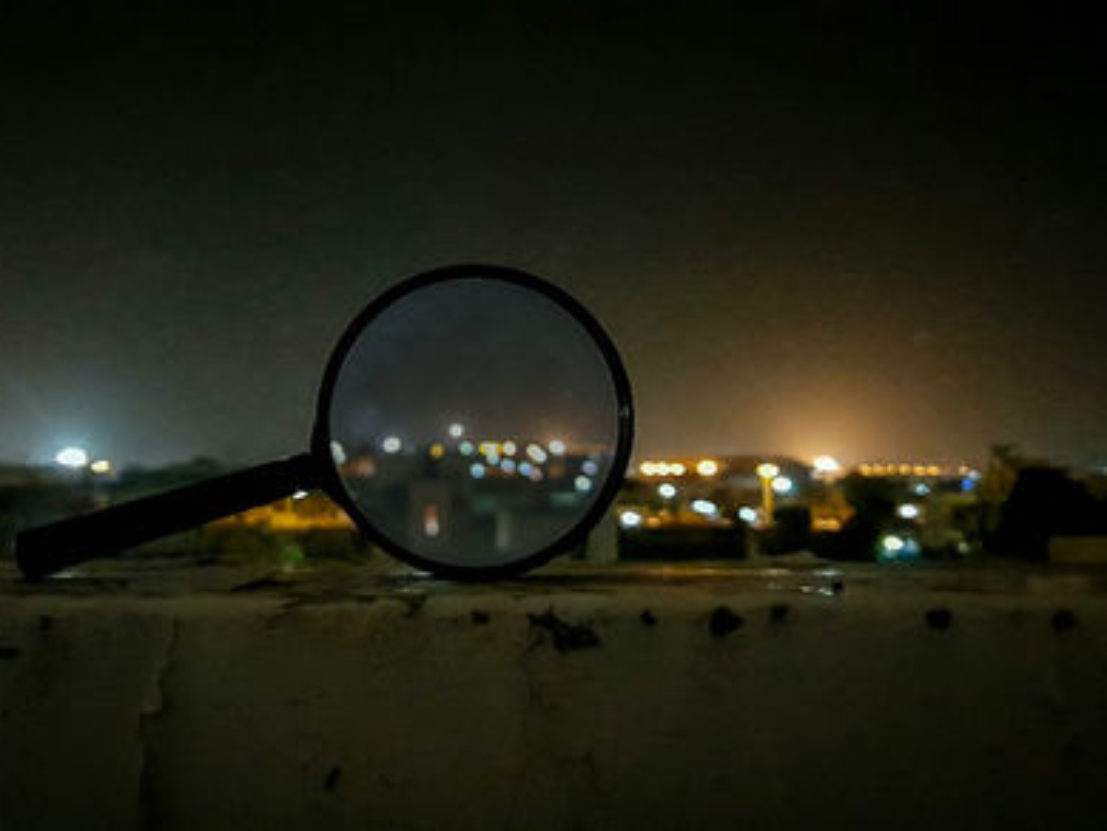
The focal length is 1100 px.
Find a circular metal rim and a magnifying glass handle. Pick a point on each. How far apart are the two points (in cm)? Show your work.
Circular metal rim: at (562, 303), depth ≈ 29.0 cm
Magnifying glass handle: at (157, 516), depth ≈ 28.9 cm
Gap across the image ≈ 12.0 cm
Depth gap = 29.0 - 28.9 = 0.1 cm
Distance = sqrt(gap across the image^2 + depth gap^2) = sqrt(12.0^2 + 0.1^2) = 12.0 cm
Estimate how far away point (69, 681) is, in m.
0.253
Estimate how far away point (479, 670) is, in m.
0.251
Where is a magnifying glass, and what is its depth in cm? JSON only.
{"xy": [428, 436], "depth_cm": 33.4}
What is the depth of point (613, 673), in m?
0.251
